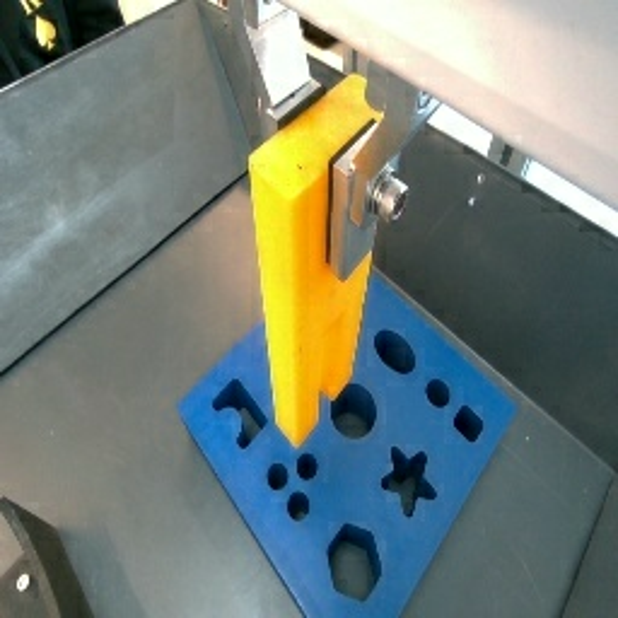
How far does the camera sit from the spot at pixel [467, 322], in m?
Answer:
0.427 m
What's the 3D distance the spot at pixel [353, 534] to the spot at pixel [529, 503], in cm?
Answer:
17.5 cm
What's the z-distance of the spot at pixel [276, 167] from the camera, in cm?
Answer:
11.7 cm
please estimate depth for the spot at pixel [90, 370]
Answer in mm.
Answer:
437 mm
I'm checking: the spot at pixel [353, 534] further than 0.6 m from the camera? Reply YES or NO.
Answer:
NO
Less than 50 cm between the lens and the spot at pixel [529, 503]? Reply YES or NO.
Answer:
YES
